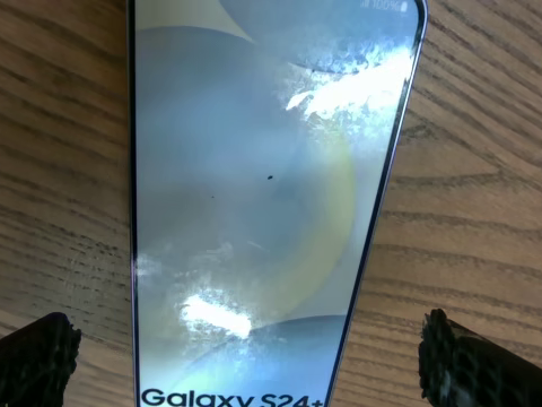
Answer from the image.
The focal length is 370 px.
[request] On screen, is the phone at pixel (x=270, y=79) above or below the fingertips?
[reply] above
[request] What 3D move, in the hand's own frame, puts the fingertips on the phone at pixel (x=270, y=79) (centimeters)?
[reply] 0.5 cm to the right / 5.9 cm up / 3.1 cm forward
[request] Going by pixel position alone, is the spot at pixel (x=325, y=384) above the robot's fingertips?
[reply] no
